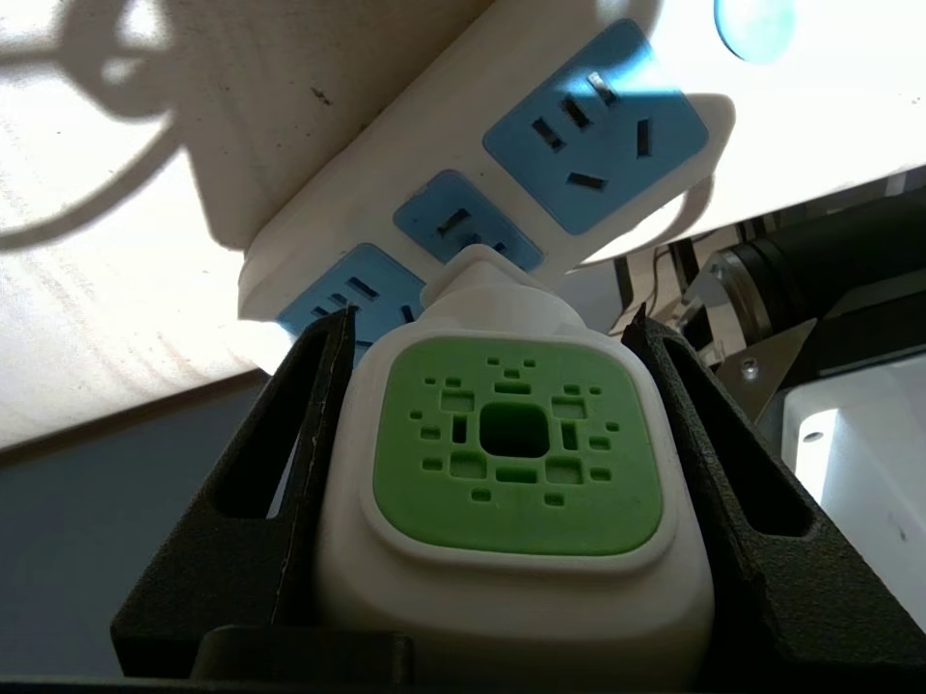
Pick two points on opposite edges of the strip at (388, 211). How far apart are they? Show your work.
True span ≈ 10.3 cm
Edge pixels: (239, 290), (628, 87)
Apparent span = √((628 − 239)² + (290 − 87)²) = 439 px
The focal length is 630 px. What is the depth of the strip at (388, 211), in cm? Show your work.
Distance from the camera = focal length × true span / apparent span = 630 × 10.3 / 439 = 14.8 cm
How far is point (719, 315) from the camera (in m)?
0.478
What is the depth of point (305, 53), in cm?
14.1
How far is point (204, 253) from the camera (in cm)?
18.2
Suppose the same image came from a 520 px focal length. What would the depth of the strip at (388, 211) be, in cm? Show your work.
Distance from the camera = focal length × true span / apparent span = 520 × 10.3 / 439 = 12.2 cm
